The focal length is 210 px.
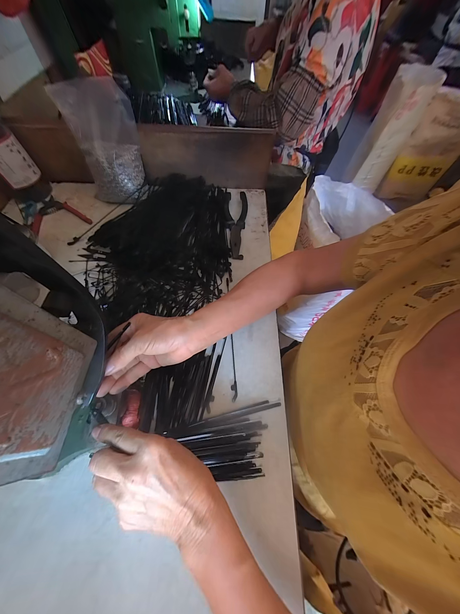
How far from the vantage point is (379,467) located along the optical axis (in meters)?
0.171

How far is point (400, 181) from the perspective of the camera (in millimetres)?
1549

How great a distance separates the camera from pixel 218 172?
48.3cm

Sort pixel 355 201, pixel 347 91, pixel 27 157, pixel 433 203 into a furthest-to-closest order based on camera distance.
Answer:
pixel 355 201, pixel 347 91, pixel 27 157, pixel 433 203

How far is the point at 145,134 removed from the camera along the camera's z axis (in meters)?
0.432

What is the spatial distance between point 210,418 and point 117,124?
570 mm

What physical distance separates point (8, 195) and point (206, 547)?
741mm

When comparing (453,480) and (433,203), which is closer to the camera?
(453,480)

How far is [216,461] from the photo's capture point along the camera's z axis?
9.98 inches

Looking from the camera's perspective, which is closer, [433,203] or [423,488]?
[423,488]

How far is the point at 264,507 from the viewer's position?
0.774ft

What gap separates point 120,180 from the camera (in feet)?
1.457

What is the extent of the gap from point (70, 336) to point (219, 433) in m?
0.212

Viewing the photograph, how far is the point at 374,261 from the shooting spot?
22.0cm

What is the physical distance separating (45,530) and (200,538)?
20.4cm

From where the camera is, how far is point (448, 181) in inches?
63.97

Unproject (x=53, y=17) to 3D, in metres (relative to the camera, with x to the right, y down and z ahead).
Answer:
(-0.466, -0.766, 0.553)

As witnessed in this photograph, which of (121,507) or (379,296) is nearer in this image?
(121,507)

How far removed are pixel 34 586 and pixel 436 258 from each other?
0.485 meters

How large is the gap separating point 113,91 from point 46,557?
0.677 m

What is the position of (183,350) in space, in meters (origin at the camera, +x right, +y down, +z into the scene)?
(-0.056, 0.053, 0.253)

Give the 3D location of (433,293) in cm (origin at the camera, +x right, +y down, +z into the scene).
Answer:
(15.8, -1.1, 16.2)

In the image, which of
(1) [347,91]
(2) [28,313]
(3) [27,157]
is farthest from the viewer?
(1) [347,91]
